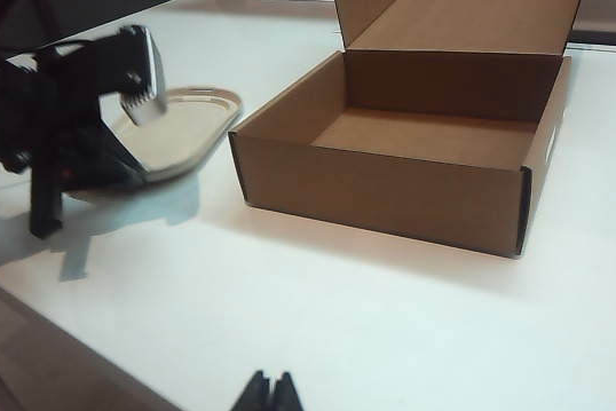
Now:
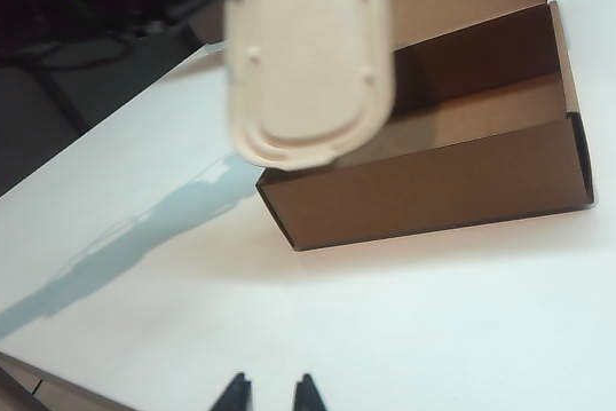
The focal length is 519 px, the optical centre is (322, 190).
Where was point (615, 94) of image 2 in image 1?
[609, 158]
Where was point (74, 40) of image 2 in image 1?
moved
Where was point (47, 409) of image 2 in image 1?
out of view
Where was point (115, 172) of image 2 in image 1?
hidden
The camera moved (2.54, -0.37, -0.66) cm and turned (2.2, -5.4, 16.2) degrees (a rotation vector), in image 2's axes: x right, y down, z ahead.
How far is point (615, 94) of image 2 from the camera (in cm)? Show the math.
Match in image 1: (609, 158)
Lens distortion: small
With the camera's turn undone = (609, 158) rotated by (-2.2, 5.4, -16.2) degrees = (655, 86)
Shift in x = 655 - 615 = 40 px
Pixels from centre = 655 - 322 = 333 px
Depth = (focal length * move right - pixels from centre * move ahead) / shift = (519 * 2.54 - 333 * (-0.66)) / 40 = (1318.26 - (-219.78)) / 40 = 1538.04 / 40 = 38.5 cm
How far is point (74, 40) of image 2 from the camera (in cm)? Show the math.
Match in image 1: it moved, so can't triangulate
Depth by eye: about 35.7 cm
